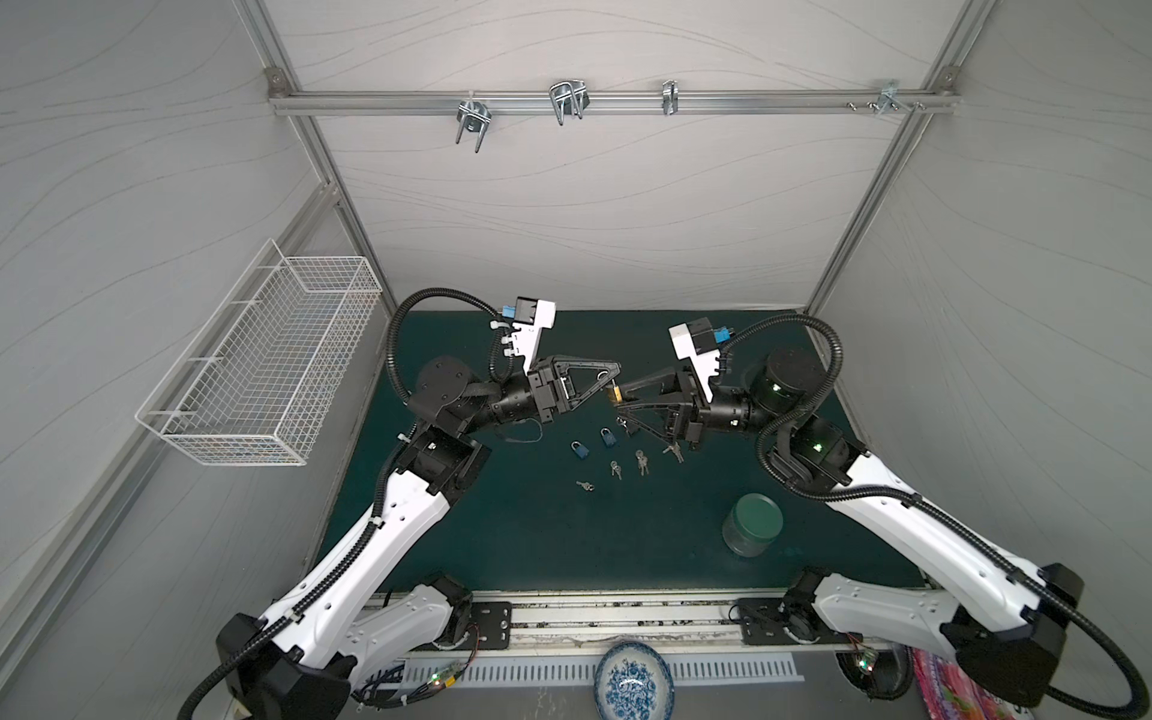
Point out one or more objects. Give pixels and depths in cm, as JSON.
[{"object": "white vented cable duct", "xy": [428, 676], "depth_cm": 70.1}, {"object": "white wire basket", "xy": [259, 383], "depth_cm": 69.6}, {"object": "blue white patterned plate", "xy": [634, 680], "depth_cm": 69.6}, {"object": "small metal bracket", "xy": [669, 100], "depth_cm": 79.9}, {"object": "green lidded jar", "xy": [756, 521], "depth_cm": 76.7}, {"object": "aluminium crossbar rail", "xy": [283, 100], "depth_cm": 78.3}]
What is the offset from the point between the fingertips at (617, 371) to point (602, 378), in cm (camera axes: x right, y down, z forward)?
-1.8, 0.8, -0.2
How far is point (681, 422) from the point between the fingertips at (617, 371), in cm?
9.7
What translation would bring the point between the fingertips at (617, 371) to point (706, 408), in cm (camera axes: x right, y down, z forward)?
9.7, 4.0, -4.2
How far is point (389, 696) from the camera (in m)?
0.685
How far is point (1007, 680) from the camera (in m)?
0.425
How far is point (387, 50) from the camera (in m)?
0.780
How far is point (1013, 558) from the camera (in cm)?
41.7
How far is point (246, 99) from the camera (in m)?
0.747
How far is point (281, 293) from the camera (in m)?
0.765
